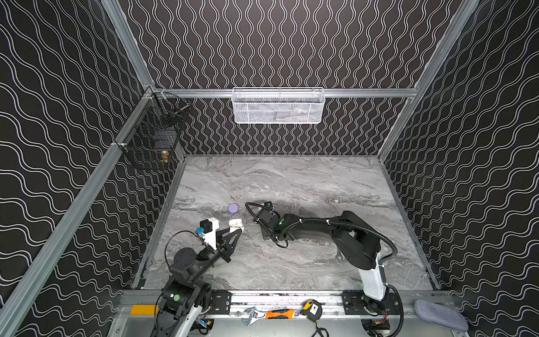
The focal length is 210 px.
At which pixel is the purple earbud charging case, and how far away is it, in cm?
(233, 208), 100.4 cm
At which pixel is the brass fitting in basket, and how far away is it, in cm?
(164, 153), 83.2 cm
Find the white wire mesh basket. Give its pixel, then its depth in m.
(254, 106), 1.038 m
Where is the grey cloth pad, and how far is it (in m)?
(442, 315), 0.713 m
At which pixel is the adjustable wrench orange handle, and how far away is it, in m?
(255, 315), 0.733 m
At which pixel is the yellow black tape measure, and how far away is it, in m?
(312, 309), 0.721 m
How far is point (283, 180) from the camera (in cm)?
111.5
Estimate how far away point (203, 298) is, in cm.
65.5
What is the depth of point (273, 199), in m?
1.05
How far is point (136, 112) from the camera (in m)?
0.83
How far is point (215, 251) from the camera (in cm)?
63.8
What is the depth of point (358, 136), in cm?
115.7
